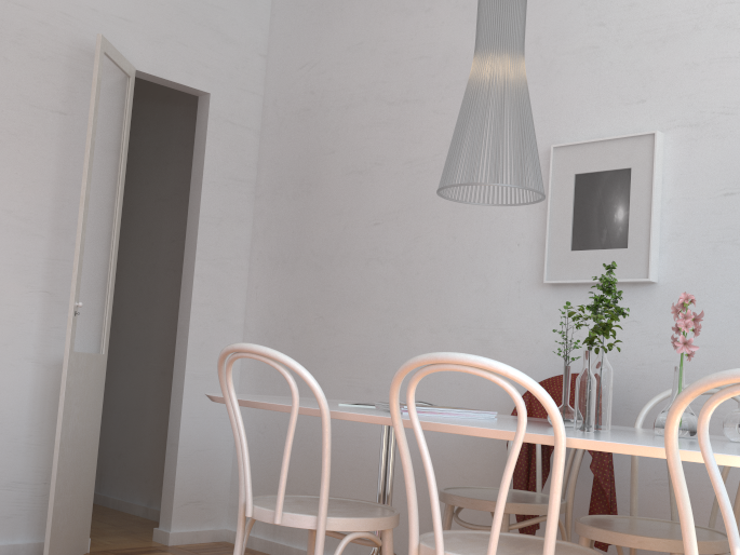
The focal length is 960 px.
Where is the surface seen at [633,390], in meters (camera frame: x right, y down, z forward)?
(0.91, 0.39, 3.32)

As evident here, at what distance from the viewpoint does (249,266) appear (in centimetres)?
489

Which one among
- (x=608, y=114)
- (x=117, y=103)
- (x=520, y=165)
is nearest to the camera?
(x=520, y=165)

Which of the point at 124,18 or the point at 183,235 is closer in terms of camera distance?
the point at 124,18

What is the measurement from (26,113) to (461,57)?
6.11 ft

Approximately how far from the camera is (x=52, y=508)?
149 inches

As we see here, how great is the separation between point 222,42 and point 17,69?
3.66 feet

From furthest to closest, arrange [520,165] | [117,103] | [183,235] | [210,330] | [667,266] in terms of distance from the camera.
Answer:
[183,235] > [210,330] > [117,103] > [667,266] > [520,165]

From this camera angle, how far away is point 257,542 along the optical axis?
455 cm

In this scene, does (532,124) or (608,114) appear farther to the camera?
(608,114)

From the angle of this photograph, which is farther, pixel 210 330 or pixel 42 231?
pixel 210 330

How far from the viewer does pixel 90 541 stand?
4.20 metres

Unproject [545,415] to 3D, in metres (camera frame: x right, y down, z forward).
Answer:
(0.60, 0.47, 3.29)

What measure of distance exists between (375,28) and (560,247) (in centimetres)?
154

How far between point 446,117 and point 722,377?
8.94ft

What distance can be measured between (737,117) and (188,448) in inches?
113

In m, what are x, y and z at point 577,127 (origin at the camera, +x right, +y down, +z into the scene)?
(0.78, -0.56, 3.61)

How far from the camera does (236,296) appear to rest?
483 centimetres

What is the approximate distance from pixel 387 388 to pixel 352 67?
153cm

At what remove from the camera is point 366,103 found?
443cm

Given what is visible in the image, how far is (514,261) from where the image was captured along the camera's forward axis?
12.2 feet

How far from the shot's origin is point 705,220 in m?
3.21

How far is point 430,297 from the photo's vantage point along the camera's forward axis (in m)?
4.01
